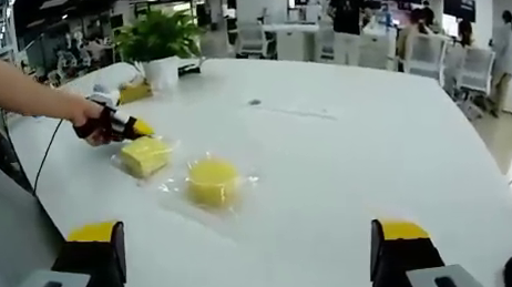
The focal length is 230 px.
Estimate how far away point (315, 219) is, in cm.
30.1
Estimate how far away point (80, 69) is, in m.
4.561
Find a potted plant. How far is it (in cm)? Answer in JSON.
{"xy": [162, 37], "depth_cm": 81.5}
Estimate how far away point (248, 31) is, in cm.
349.2
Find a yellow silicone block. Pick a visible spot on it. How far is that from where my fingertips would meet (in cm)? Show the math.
Where the fingertips would meet: at (266, 216), depth ~ 12.8 cm
Yellow silicone block: at (212, 175), depth ~ 35.3 cm
Ahead = object depth - fingertip depth = 35.3 - 12.8 = 22.5 cm
Right of the fingertips ~ -6.4 cm
Down from the fingertips ~ 2.8 cm
Total distance = sqrt(ahead**2 + right**2 + down**2) = sqrt(22.5**2 + (-6.4)**2 + 2.8**2) = 23.6 cm
